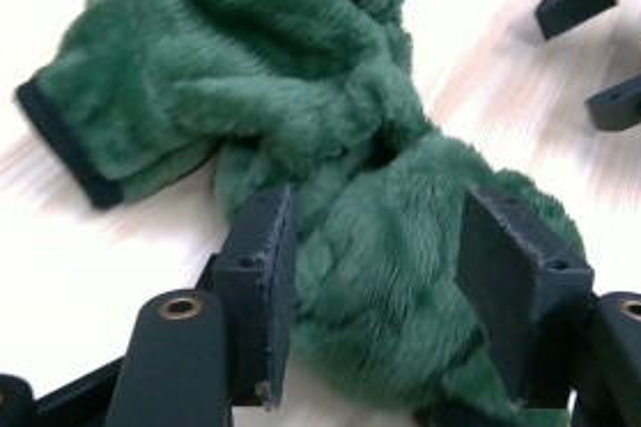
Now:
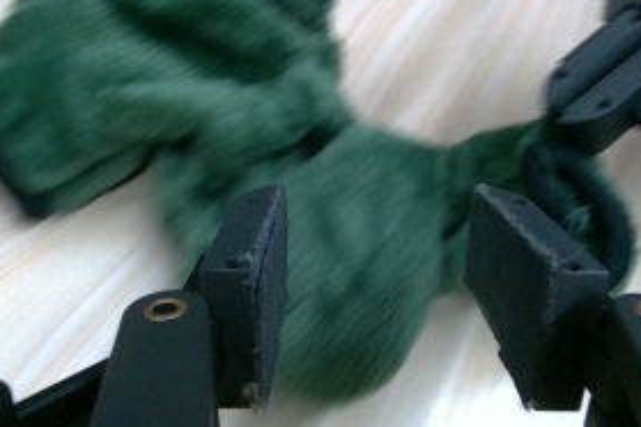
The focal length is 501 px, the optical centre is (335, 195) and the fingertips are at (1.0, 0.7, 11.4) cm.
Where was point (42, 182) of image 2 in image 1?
[116, 171]
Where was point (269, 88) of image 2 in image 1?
[340, 82]
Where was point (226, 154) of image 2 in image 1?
[295, 151]
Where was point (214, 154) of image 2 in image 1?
[283, 151]
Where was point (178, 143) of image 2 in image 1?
[247, 139]
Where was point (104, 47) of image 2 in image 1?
[178, 40]
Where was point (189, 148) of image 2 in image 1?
[258, 143]
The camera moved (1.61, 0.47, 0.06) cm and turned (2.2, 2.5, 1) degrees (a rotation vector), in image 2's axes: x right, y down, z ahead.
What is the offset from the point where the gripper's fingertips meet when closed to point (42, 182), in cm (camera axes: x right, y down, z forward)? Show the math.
Same point in image 1: (116, 171)
Lens distortion: small
With the camera's turn undone = (116, 171) rotated by (-2.2, -2.5, -1) degrees = (89, 194)
Shift in x = 89 − 42 = 47 px
Pixels from centre = 89 − 335 = -246 px
Depth = (focal length × move right − pixels from centre × move ahead) ÷ shift = (501 × 1.61 − (-246) × 0.06) ÷ 47 = (806.61 − (-14.76)) ÷ 47 = 821.37 ÷ 47 = 17.5 cm
Right of the camera = (x − centre x) × depth ÷ focal length = (42 − 335) × 17.5 ÷ 501 = -10.2 cm
Down from the camera = (y − centre y) × depth ÷ focal length = (182 − 195) × 17.5 ÷ 501 = -0.5 cm
Offset = (right, down, depth) − fingertips = (-10.2, -0.5, 17.5) − (1.0, 0.7, 11.4) = (-11.2, -1.2, 6.1) cm
Would the fingertips close on that exact spot? no
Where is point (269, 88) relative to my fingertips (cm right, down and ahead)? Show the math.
Same point in image 1: (340, 82)
Lens distortion: small
With the camera's turn undone = (340, 82) rotated by (-2.2, -2.5, -1) degrees = (316, 102)
Shift in x = 316 − 269 = 47 px
Pixels from centre = 316 − 335 = -19 px
Depth = (focal length × move right − pixels from centre × move ahead) ÷ shift = (501 × 1.61 − (-19) × 0.06) ÷ 47 = (806.61 − (-1.14)) ÷ 47 = 807.75 ÷ 47 = 17.2 cm
Right of the camera = (x − centre x) × depth ÷ focal length = (269 − 335) × 17.2 ÷ 501 = -2.3 cm
Down from the camera = (y − centre y) × depth ÷ focal length = (88 − 195) × 17.2 ÷ 501 = -3.7 cm
Offset = (right, down, depth) − fingertips = (-2.3, -3.7, 17.2) − (1.0, 0.7, 11.4) = (-3.3, -4.4, 5.8) cm
Would the fingertips close on that exact spot? no
